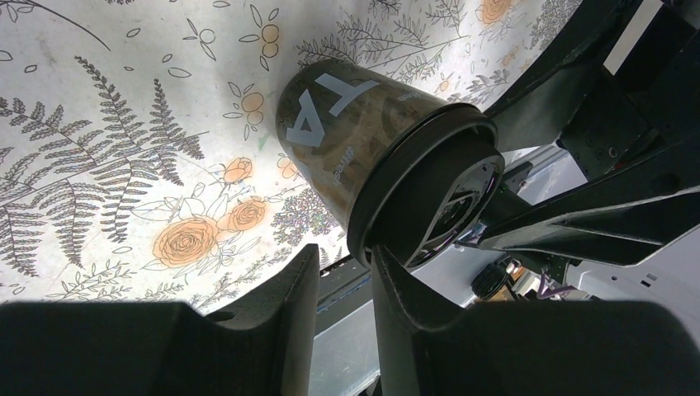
Prompt: Please determine how far apart pixel 443,30 and the cup near 347,133 are. Use mm. Format: JSON
Response: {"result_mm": 154}

Prompt: What's the distance to pixel 330,30 from the camera position in mm? Format: JSON
Response: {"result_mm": 198}

Prompt: What distance is there between pixel 517,164 and pixel 315,247 in mm? Format: JSON
Response: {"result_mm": 493}

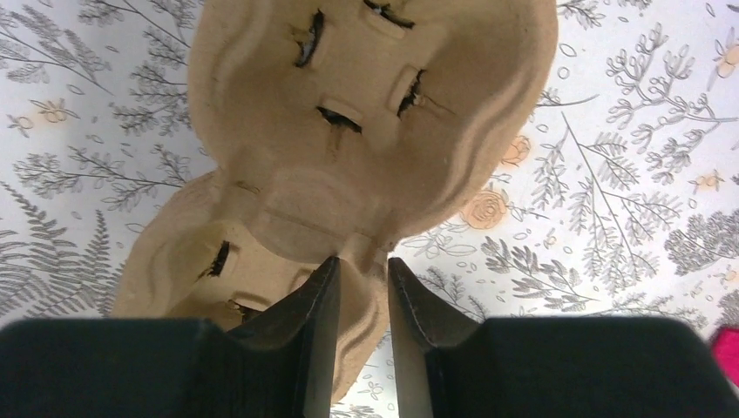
Prompt: Please determine how far apart pixel 166,43 and pixel 455,79 are. Use mm. Format: JSON
Response: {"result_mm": 134}

Prompt: What's the distance to the tray near 348,113 from the camera position in mm? Format: JSON
Response: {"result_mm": 142}

Prompt: What distance is there between pixel 177,165 and the tray near 348,113 in mm? Format: JSON
Response: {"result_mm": 107}

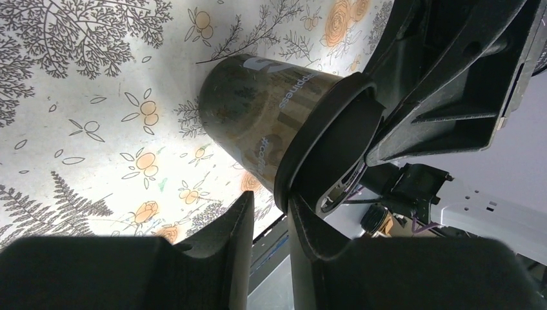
Prompt: Please determine how far apart pixel 297,195 and the cup wall near 258,110 are. Use mm. Format: JSON
Response: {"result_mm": 52}

Prompt: What's the distance to the cup wall near 258,110 from the camera position in mm? Format: JSON
Response: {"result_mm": 152}

Prompt: What distance is there between pixel 514,148 and the lid near 329,148 in mm? Format: JSON
Response: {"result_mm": 719}

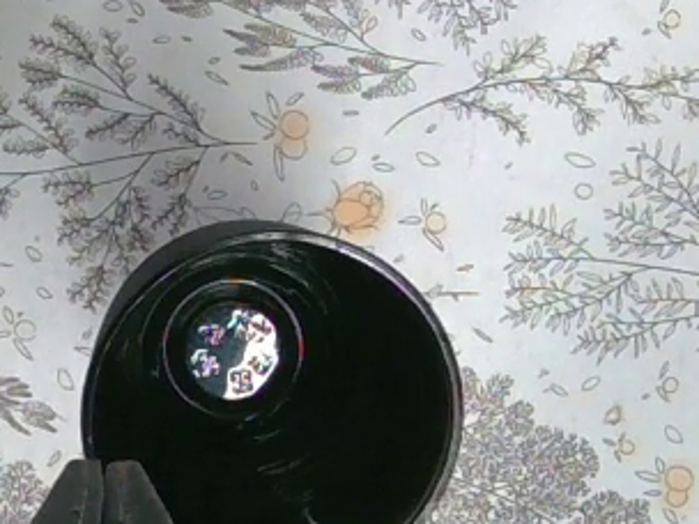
Prompt: Please determine how far apart pixel 247,309 and the takeout coffee near 272,403 are. Use mm. Format: JSON
Response: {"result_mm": 31}

Prompt: What's the distance to the takeout coffee near 272,403 from the camera position in mm? Format: JSON
Response: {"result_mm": 310}

Prompt: What distance is there between pixel 24,244 and pixel 196,81 in mm? Format: JSON
Response: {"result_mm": 88}

